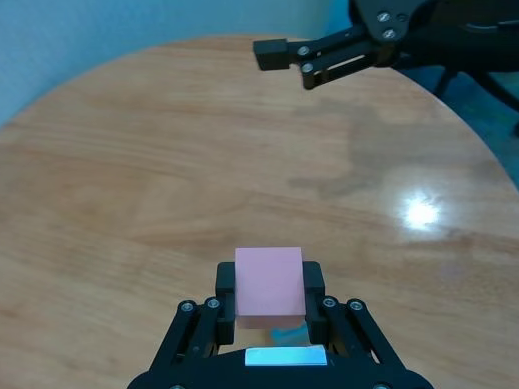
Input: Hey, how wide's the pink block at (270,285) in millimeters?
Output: 28 mm
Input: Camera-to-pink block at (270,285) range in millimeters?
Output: 167 mm
